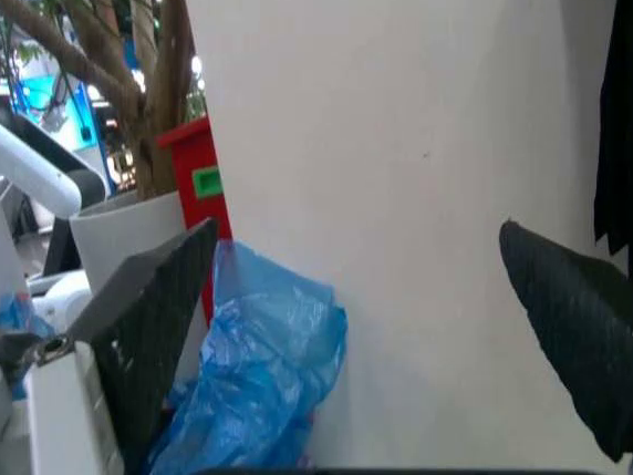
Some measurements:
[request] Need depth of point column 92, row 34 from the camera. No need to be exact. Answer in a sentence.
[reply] The estimated depth of point column 92, row 34 from the camera is 83 cm.
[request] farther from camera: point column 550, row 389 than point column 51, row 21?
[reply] no
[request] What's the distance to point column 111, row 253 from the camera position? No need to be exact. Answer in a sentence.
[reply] The distance from the camera to point column 111, row 253 is 76 cm.
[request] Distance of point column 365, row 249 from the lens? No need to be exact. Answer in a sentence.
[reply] Along the camera's viewing axis, point column 365, row 249 is 47 cm out.
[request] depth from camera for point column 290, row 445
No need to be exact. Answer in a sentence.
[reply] Point column 290, row 445 has a depth from the camera of 43 cm.
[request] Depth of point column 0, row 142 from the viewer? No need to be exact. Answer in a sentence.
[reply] The estimated depth of point column 0, row 142 from the camera is 144 cm.
